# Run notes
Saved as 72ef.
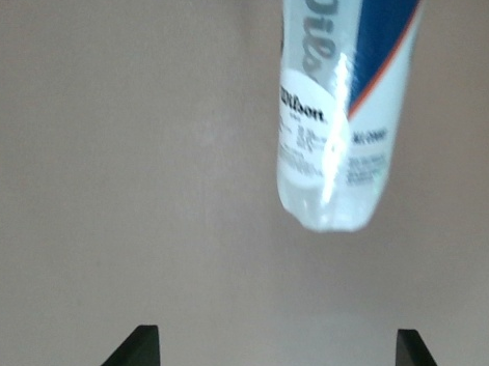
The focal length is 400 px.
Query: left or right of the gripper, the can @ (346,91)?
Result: Right.
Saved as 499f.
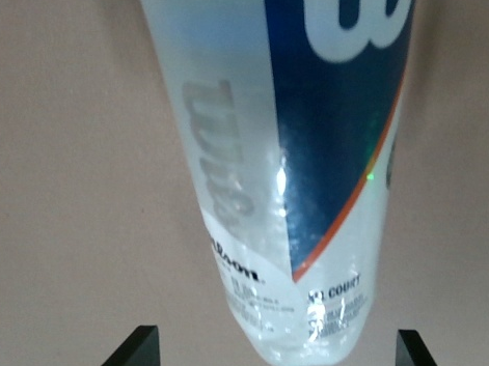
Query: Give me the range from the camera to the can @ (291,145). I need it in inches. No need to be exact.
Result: 4 inches.
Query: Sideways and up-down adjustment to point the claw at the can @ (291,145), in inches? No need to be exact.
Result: Right: 0 inches and up: 3 inches.
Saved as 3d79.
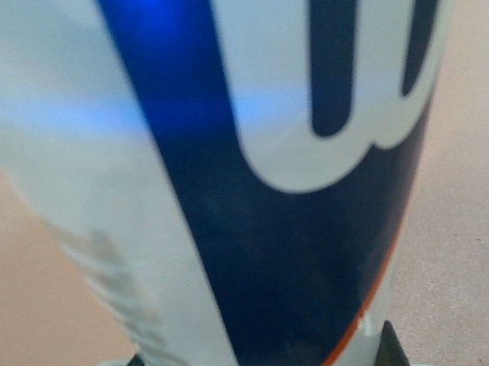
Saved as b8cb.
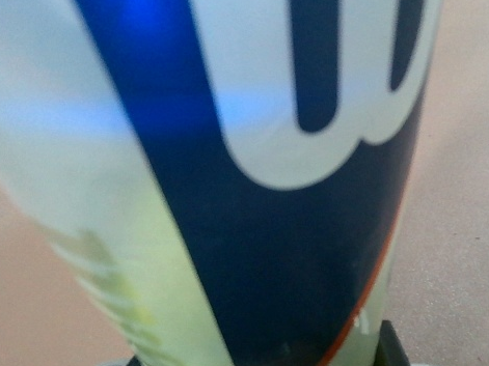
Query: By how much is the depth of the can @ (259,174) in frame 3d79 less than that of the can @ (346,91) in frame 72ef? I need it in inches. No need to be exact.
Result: 6 inches.
